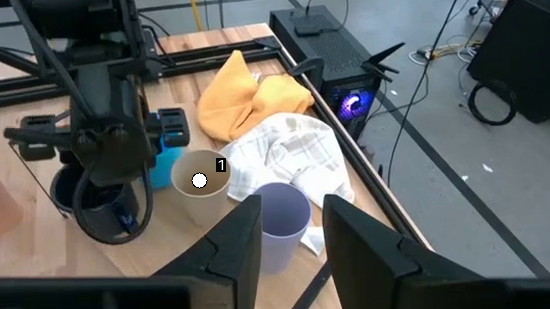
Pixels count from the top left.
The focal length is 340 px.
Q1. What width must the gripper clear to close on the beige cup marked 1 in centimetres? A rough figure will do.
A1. 7 centimeters wide.

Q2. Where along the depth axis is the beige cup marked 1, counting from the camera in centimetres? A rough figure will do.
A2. Depth: 50 centimeters.

